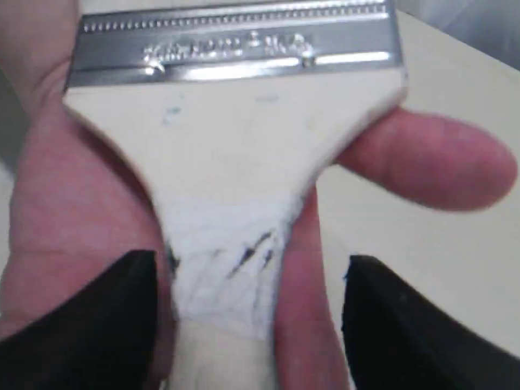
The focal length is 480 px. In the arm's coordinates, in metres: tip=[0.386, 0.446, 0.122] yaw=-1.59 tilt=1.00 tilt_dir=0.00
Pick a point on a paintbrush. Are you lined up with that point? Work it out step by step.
Paintbrush: at (229, 135)
Where the gripper would land if lowered straight down: (250, 289)
Gap right in the picture ≈ -0.006 m
Gap up in the picture ≈ 0.029 m
Picture right, in the arm's axes = (cos(yaw), sin(yaw)) = (cos(-1.59), sin(-1.59)) = (-0.019, -1.000)
Picture up, in the arm's axes = (-sin(yaw), cos(yaw)) = (1.000, -0.019)
Move = gap right × picture right + gap up × picture up = -0.006 × (-0.019, -1.000) + 0.029 × (1.000, -0.019) = (0.029, 0.005) m
Goal = tip + move = (0.386, 0.446) + (0.029, 0.005) = (0.415, 0.451) m
Length of the move = √(0.029² + 0.005²) = 0.029 m
Lined up (within 0.02 m)? 0.029 ≥ 0.02, so no
